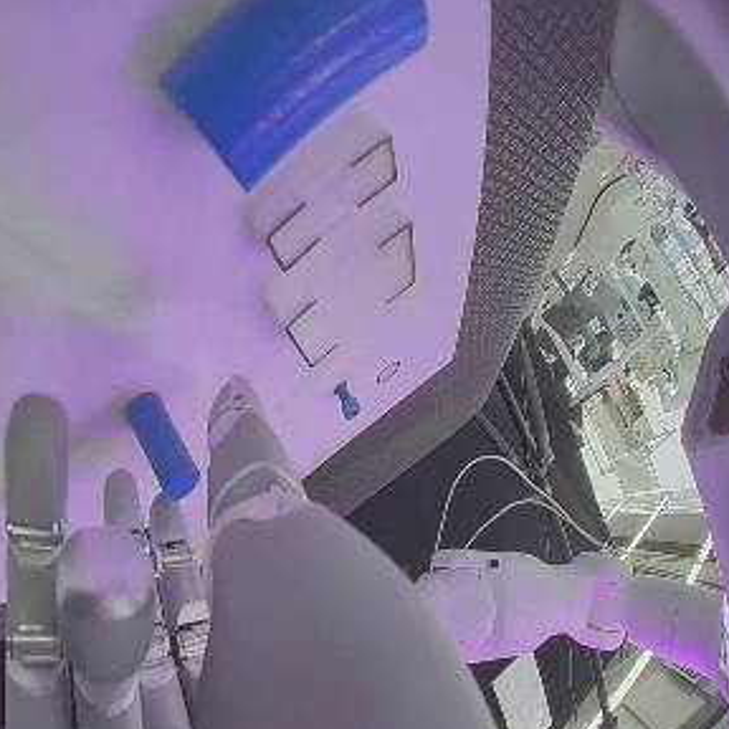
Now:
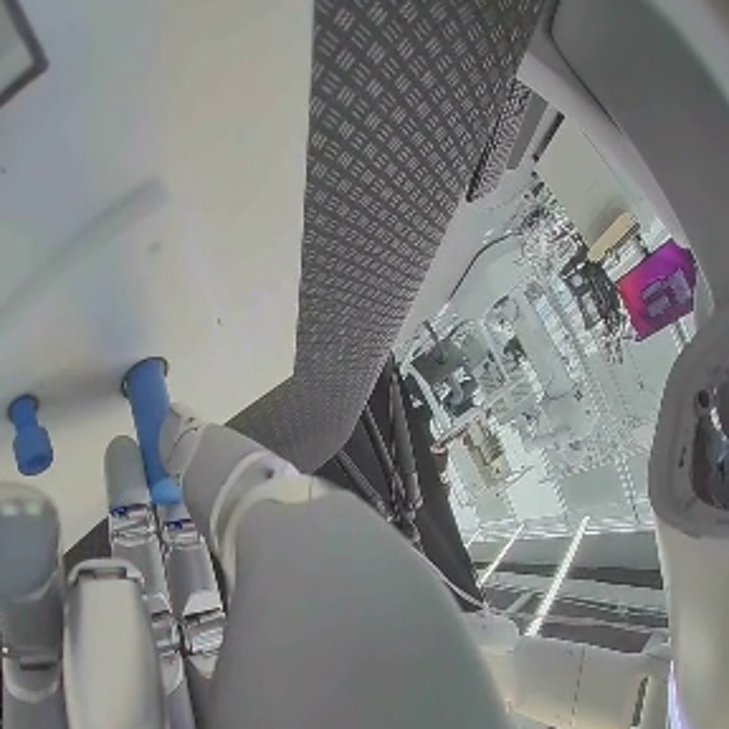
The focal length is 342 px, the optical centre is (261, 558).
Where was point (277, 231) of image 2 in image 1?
[452, 291]
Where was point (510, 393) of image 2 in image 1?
[647, 346]
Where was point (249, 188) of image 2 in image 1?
[444, 280]
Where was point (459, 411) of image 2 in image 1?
[596, 366]
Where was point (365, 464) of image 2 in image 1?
[501, 424]
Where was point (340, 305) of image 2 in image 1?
[482, 313]
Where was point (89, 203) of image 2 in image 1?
[390, 301]
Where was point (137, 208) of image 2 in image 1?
[404, 299]
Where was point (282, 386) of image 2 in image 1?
[445, 366]
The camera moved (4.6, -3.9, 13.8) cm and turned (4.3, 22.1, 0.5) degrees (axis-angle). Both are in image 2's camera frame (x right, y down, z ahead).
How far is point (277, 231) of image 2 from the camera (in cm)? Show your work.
Same point in image 1: (452, 291)
Lens distortion: too large to triangulate
Depth by eye: about 11.0 cm
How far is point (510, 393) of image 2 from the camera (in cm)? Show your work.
Same point in image 1: (647, 346)
Lens distortion: too large to triangulate
Depth by eye: about 271.3 cm
